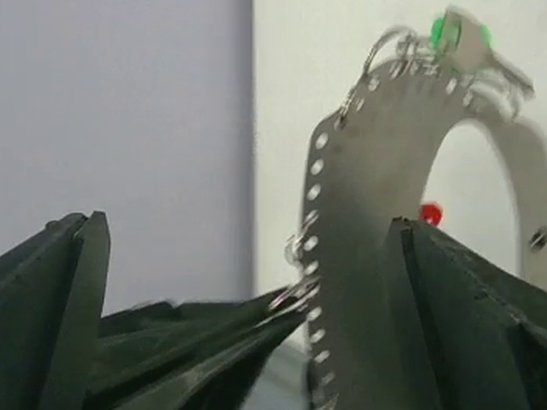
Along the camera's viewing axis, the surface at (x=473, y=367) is 96 mm out.
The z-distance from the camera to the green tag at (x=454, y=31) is 256 mm.
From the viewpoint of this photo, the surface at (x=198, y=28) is 759 mm away.
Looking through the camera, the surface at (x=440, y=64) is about 251 mm away.
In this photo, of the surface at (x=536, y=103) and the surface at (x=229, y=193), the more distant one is the surface at (x=229, y=193).
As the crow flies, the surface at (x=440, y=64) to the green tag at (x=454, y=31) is 16 mm.
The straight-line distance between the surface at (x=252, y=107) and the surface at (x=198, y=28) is 113 mm.
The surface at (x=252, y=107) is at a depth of 797 mm.
